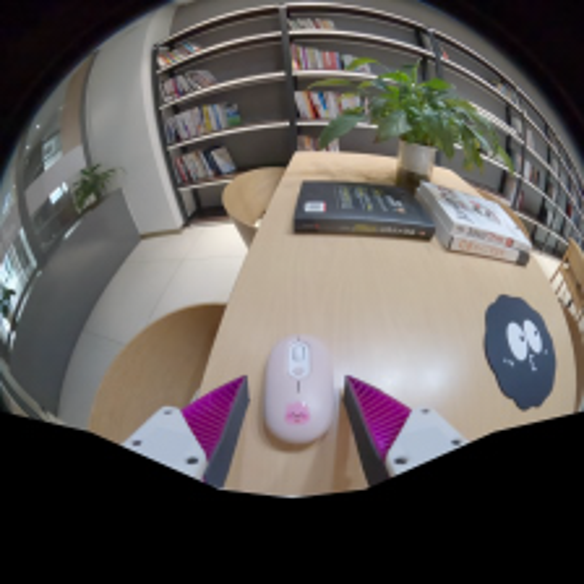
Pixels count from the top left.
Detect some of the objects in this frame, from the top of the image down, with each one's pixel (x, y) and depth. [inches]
1. white book: [222, 157]; 65.0 in
2. wooden chair: [246, 199]; 27.7 in
3. black book: [321, 207]; 14.8 in
4. wooden chair: [165, 363]; 12.4 in
5. pink computer mouse: [298, 397]; 6.4 in

